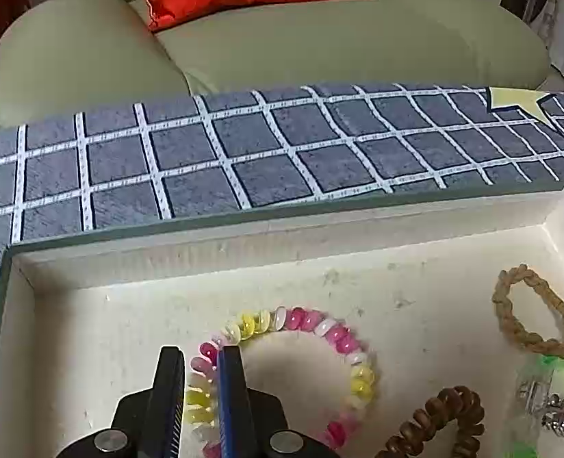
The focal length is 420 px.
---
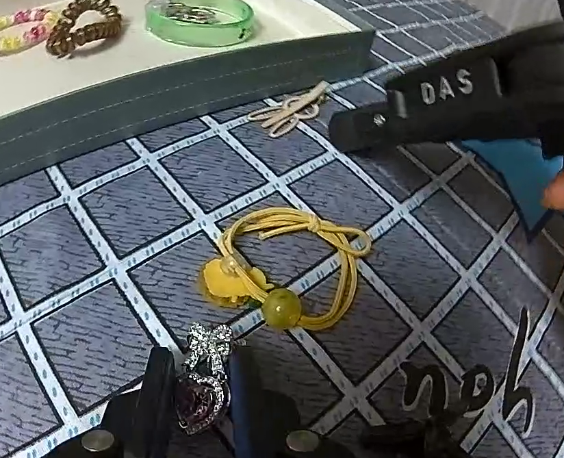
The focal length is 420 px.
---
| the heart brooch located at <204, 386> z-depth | 12.1 cm |
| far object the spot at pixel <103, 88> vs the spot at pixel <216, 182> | The spot at pixel <216, 182> |
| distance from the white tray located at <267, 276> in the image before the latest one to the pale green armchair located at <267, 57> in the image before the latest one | 41.6 cm |
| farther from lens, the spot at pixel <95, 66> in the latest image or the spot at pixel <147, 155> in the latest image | The spot at pixel <95, 66> in the latest image |
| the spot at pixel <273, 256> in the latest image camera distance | 15.8 cm |
